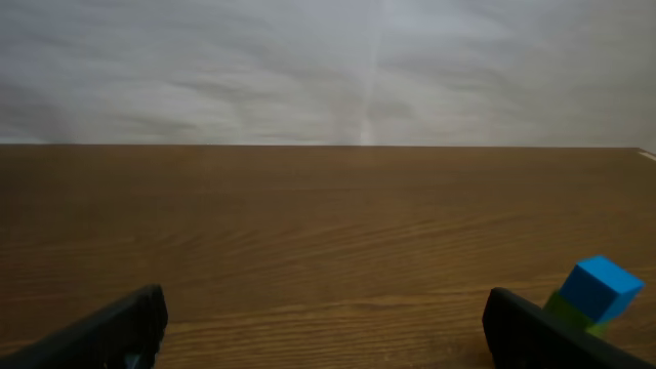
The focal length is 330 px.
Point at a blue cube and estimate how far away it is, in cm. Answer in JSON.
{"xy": [600, 288], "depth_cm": 21.6}
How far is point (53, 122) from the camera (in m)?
0.544
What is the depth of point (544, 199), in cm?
56.6
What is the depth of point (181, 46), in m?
0.530
